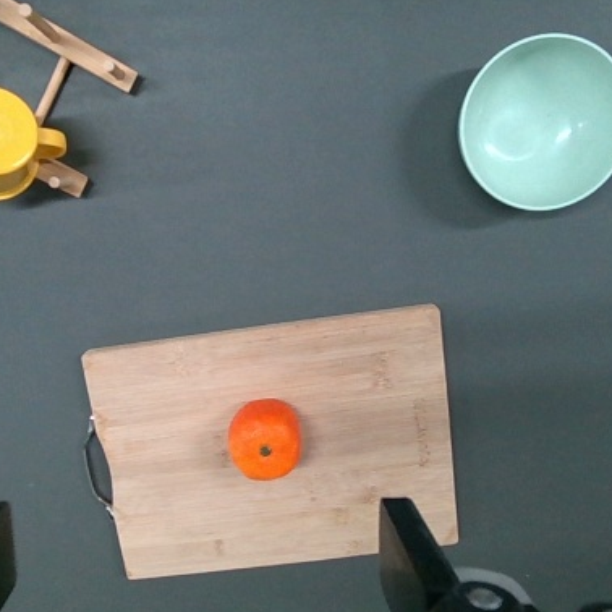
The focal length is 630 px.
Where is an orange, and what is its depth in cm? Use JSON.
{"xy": [263, 437], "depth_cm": 53.4}
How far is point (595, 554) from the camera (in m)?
0.618
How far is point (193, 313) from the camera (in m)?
0.584
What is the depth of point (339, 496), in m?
0.605
